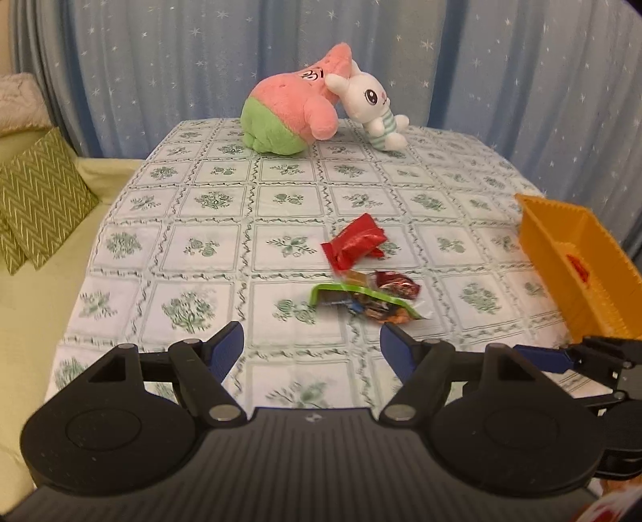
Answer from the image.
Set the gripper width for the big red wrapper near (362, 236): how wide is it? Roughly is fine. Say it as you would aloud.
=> Three centimetres.
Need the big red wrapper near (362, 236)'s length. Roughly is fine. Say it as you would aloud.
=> Six centimetres.
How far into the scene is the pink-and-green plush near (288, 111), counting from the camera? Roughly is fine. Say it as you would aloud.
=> Forty-two centimetres.
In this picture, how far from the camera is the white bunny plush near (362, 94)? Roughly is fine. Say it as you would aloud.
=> Forty-five centimetres.
